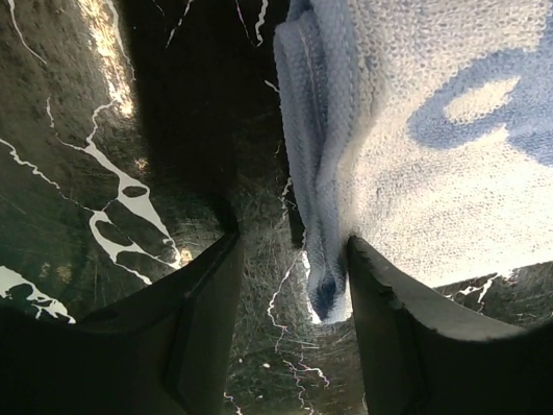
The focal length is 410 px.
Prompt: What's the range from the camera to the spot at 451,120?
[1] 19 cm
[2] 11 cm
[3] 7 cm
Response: 2

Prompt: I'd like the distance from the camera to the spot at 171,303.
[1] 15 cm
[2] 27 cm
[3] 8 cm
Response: 3

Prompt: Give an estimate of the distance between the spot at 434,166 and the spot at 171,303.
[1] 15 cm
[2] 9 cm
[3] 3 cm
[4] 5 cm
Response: 2

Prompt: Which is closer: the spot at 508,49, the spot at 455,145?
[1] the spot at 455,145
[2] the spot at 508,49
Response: 2

